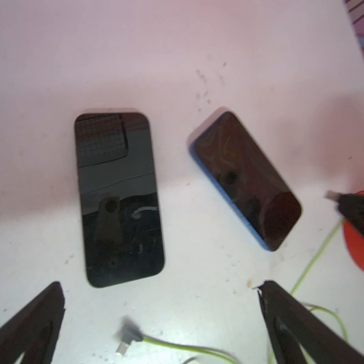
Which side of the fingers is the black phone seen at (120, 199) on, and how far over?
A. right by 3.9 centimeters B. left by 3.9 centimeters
B
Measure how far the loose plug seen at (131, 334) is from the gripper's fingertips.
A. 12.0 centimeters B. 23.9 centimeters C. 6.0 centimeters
A
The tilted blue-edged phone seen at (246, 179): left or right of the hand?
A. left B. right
B
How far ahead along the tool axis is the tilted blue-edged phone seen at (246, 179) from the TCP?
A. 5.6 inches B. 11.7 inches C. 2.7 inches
A
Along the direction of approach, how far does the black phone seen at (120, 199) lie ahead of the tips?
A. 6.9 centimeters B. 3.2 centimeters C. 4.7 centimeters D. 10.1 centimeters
D
